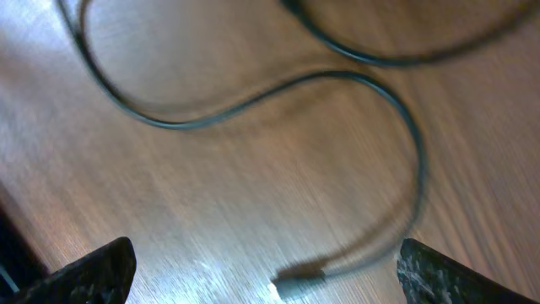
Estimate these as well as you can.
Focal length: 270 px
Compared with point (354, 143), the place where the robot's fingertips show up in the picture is lower.
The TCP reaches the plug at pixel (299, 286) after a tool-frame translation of 2.5 cm to the right, 11.8 cm down and 8.2 cm forward.
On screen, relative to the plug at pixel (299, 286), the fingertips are higher.
